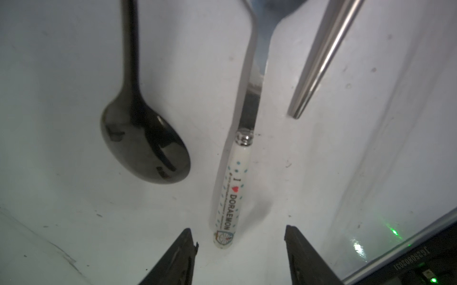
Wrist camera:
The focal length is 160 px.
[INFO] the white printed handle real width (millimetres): 12
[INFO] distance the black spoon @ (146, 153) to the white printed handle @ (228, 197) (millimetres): 49
